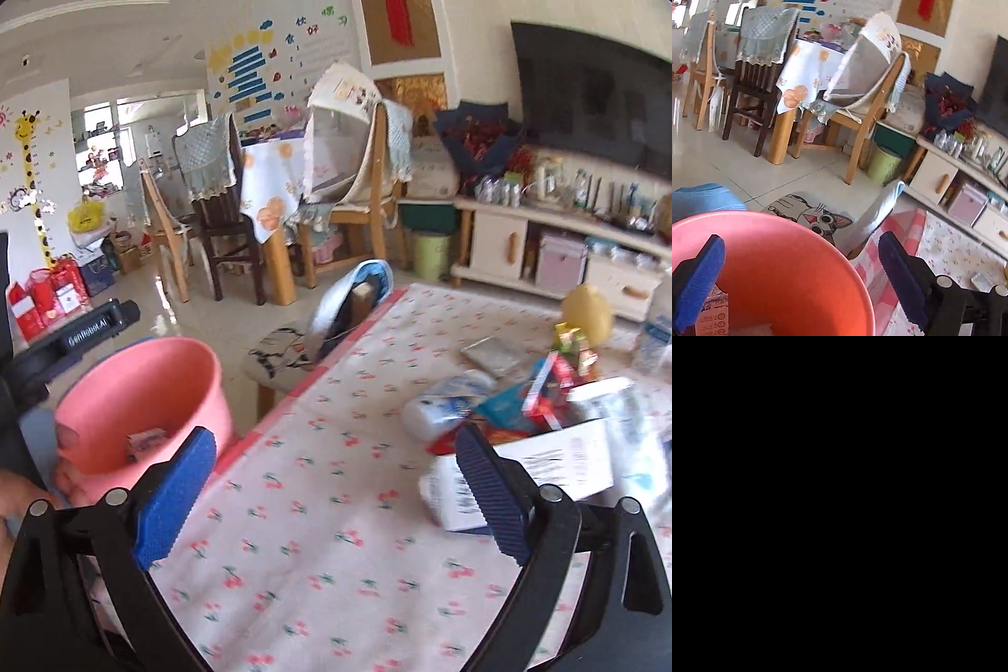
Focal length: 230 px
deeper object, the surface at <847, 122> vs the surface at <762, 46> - the surface at <847, 122>
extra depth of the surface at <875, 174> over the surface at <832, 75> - 18 inches
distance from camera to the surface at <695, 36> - 45 inches
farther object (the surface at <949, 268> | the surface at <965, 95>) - the surface at <965, 95>
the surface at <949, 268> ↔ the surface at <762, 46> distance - 49 inches
